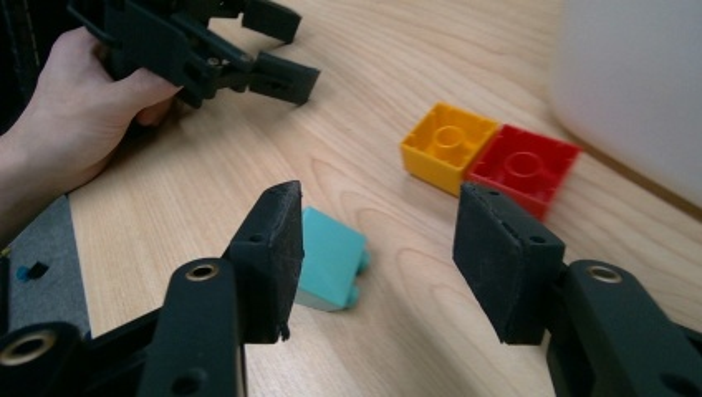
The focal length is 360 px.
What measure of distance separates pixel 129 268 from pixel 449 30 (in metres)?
0.242

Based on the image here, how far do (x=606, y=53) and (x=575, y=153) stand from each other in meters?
0.036

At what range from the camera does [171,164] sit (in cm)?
23.3

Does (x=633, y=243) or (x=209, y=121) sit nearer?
(x=633, y=243)

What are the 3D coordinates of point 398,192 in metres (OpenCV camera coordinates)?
(0.023, -0.003, 0.175)

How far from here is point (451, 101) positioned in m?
0.201

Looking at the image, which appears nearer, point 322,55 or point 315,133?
point 315,133

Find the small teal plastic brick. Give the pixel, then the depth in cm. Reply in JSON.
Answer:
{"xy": [331, 255], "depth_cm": 13.8}

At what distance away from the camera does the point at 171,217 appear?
0.205m

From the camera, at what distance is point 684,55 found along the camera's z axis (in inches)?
4.04

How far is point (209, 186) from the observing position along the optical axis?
212 mm

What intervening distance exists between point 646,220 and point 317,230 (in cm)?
12.7

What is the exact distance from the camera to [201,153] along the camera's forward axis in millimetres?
231

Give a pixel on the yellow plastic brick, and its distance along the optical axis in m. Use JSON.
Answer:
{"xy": [447, 144], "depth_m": 0.165}

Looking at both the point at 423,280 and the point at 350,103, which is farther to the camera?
the point at 350,103

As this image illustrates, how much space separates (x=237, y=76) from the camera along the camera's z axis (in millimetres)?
192

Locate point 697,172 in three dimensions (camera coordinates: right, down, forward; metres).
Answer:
(0.116, -0.008, 0.119)

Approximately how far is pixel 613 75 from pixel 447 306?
10.2cm

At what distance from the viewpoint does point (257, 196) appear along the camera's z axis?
0.197m
